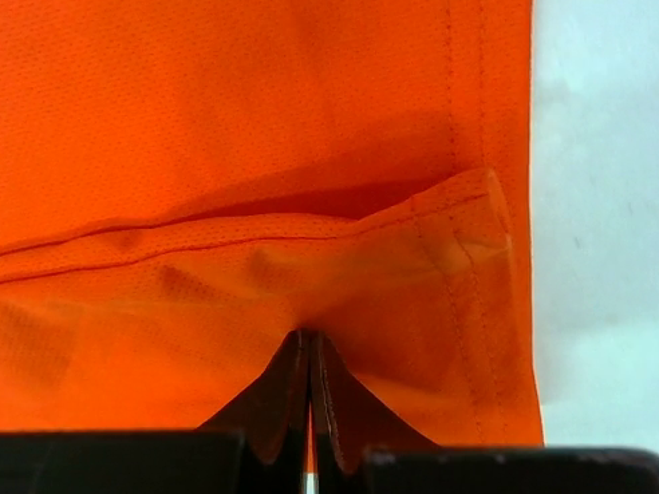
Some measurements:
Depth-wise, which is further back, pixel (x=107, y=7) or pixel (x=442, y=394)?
pixel (x=442, y=394)
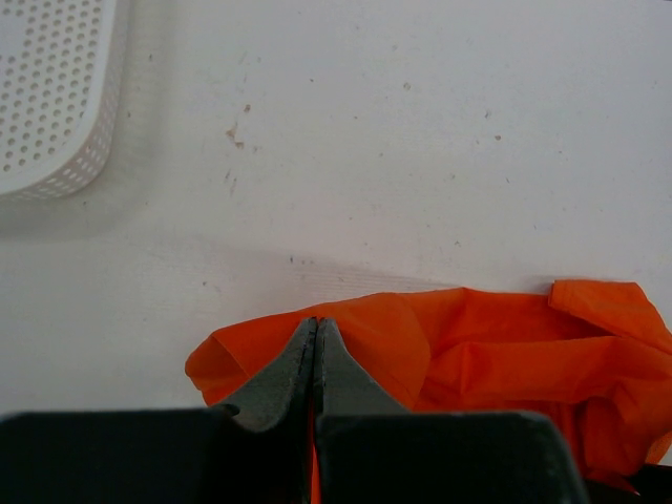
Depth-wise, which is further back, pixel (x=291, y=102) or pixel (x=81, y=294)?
pixel (x=291, y=102)
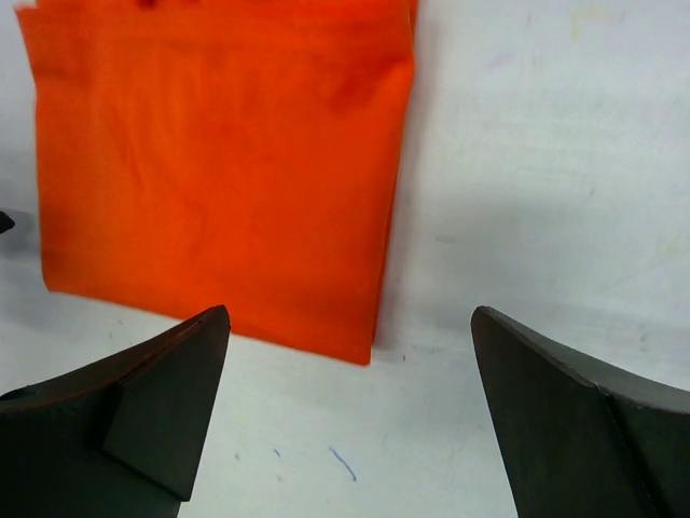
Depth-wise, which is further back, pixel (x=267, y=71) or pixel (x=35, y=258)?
pixel (x=35, y=258)
